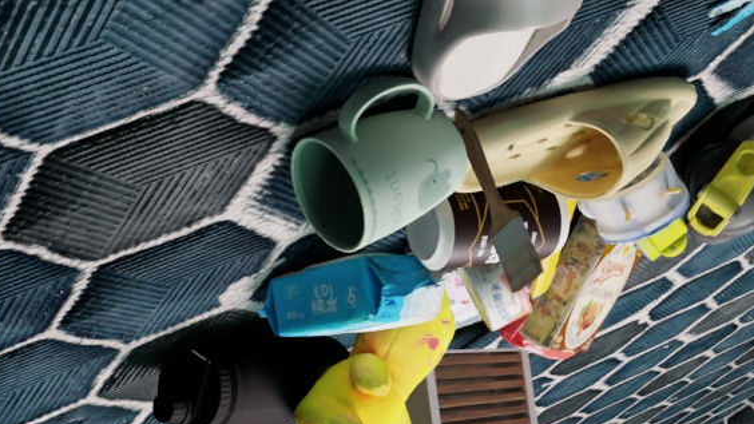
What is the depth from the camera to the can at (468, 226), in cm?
104.2
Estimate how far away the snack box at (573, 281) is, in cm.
131.6
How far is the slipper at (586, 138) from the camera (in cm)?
102.3
